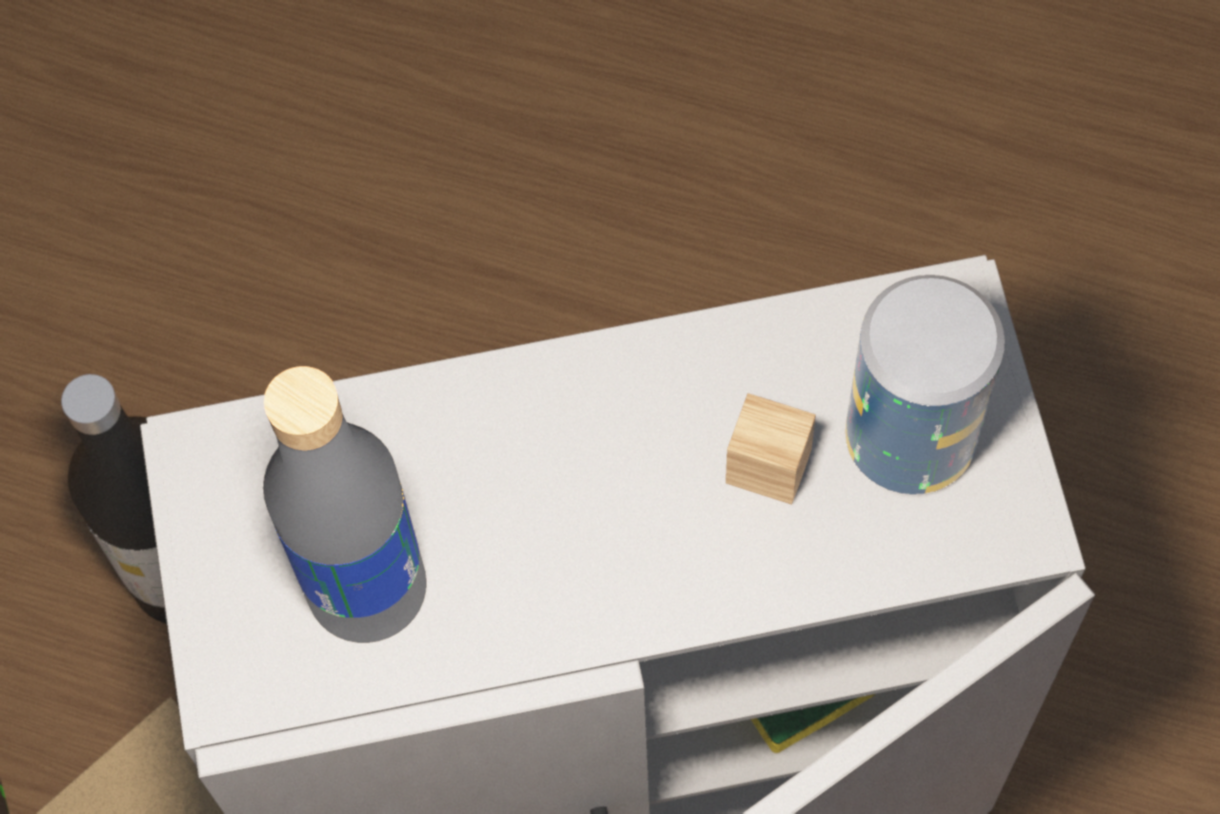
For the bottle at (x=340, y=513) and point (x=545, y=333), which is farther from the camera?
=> point (x=545, y=333)
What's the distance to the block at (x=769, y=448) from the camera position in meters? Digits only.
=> 1.19
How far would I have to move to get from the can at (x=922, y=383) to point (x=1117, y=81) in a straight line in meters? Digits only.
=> 0.77
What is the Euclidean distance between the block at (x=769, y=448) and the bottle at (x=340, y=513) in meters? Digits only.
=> 0.23
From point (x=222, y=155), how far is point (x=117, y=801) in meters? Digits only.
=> 0.49
